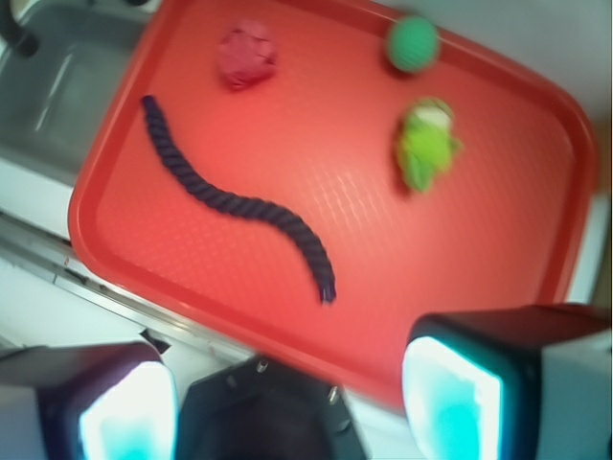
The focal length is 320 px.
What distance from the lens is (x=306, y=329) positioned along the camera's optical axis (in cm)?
25.6

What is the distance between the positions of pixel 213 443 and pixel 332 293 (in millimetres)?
133

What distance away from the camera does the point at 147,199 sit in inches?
10.42

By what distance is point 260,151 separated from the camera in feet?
0.864

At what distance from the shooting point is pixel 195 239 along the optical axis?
26.2cm

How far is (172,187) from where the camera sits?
26.4 cm

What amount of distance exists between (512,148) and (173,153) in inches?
11.22

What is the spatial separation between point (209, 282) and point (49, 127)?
0.212 meters

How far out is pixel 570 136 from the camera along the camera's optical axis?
0.841 feet

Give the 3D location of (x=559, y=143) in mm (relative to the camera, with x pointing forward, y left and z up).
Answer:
(257, -237, 80)

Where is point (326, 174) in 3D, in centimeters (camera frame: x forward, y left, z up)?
(26.1, -2.9, 4.9)

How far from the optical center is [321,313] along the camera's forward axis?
0.840 ft

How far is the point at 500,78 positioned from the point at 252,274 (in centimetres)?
27.0

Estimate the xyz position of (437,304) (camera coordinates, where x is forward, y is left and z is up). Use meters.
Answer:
(0.254, -0.119, -0.057)

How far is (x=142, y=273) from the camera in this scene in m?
0.258

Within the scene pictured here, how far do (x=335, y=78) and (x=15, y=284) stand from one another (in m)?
0.337

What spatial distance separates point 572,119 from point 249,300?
1.055ft

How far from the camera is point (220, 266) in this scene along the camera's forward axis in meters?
0.260
